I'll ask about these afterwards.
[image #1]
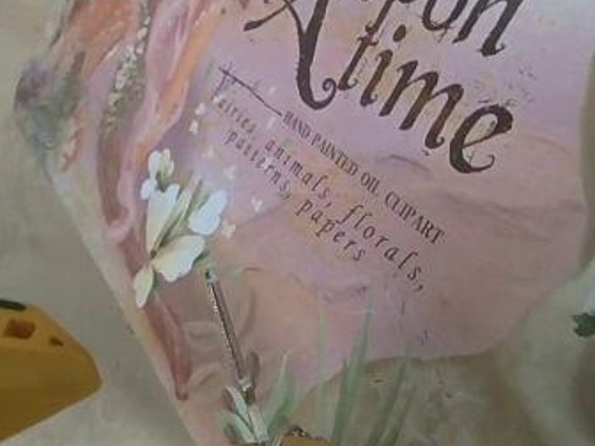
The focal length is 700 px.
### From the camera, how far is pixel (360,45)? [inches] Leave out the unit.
4.8

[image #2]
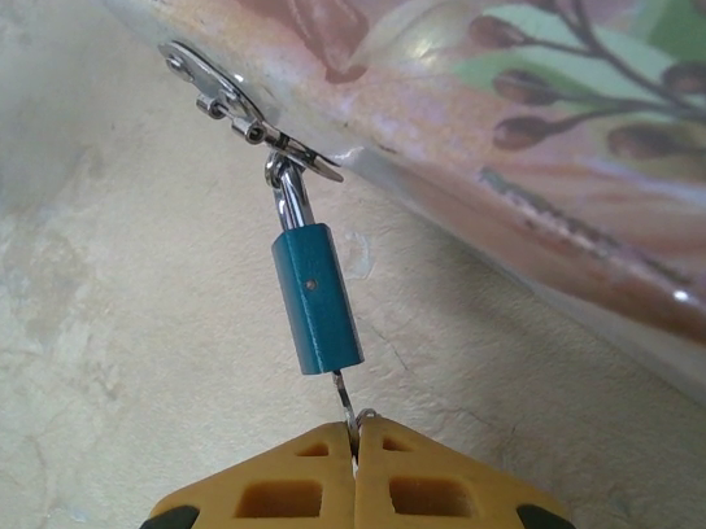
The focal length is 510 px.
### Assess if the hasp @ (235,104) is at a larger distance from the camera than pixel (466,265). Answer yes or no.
No

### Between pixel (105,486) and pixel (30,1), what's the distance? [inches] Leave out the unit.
11.6

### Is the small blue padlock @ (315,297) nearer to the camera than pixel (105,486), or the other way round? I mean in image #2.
small blue padlock @ (315,297)

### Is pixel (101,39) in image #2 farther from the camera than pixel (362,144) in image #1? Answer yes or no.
Yes

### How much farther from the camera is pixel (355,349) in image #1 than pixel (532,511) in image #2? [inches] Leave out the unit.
1.7

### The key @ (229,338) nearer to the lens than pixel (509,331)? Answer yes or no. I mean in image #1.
No

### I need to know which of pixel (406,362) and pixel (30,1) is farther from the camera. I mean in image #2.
pixel (30,1)

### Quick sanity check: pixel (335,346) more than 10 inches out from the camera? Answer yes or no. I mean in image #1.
No

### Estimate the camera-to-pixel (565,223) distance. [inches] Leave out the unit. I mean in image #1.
3.4

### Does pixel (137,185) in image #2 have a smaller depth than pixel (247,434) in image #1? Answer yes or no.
No

